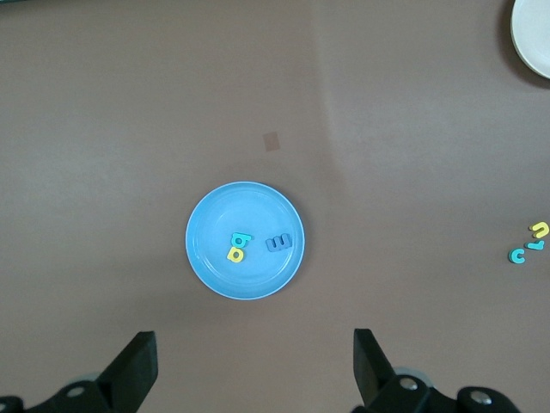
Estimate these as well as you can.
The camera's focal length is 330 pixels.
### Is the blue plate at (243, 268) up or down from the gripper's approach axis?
down

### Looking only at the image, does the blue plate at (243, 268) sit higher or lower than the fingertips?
higher

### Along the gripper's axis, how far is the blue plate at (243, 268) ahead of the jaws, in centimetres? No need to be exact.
40 centimetres

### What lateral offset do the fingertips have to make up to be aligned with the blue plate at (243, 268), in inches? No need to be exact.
2 inches to the left

